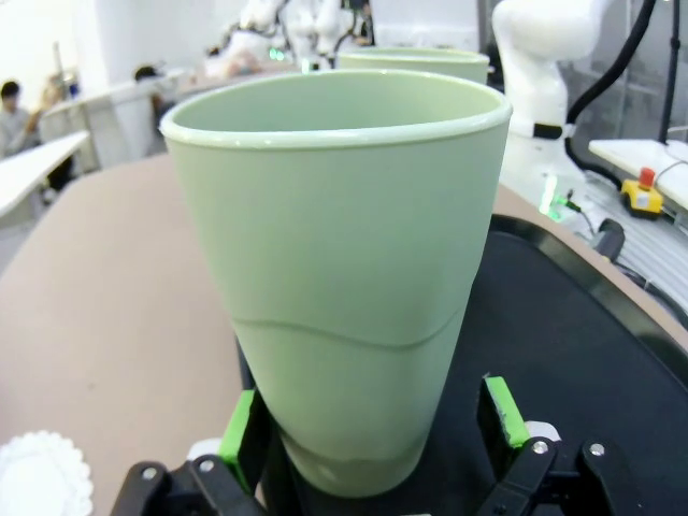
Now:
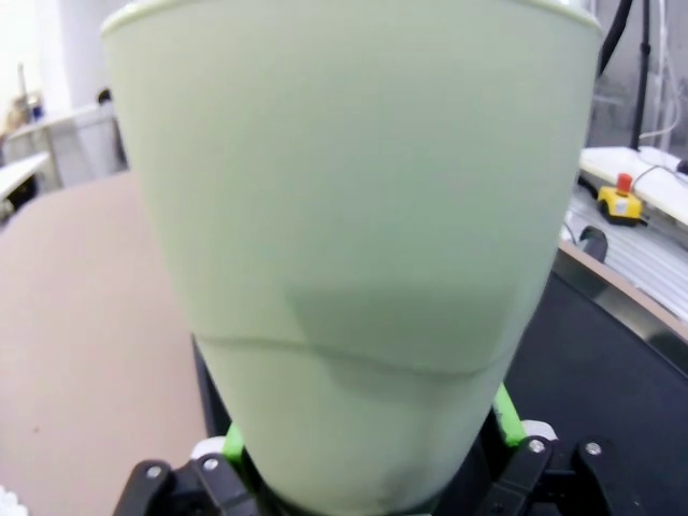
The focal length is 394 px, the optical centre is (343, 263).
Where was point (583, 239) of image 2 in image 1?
[601, 230]
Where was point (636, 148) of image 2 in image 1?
[664, 142]
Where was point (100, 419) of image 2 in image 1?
[148, 377]
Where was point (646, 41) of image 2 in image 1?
[676, 36]
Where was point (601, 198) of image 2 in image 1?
[624, 190]
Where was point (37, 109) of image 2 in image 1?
[73, 86]
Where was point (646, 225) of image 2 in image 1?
[672, 220]
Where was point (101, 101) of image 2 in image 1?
[138, 78]
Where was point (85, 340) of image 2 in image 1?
[134, 310]
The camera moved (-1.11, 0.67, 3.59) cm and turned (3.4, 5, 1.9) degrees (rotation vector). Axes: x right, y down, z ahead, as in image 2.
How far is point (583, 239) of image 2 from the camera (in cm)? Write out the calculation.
In image 1: (601, 230)
Lens distortion: too large to triangulate
Estimated depth ≈ 53.5 cm
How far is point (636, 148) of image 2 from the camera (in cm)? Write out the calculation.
In image 1: (664, 142)
Lens distortion: too large to triangulate
Estimated depth ≈ 93.6 cm
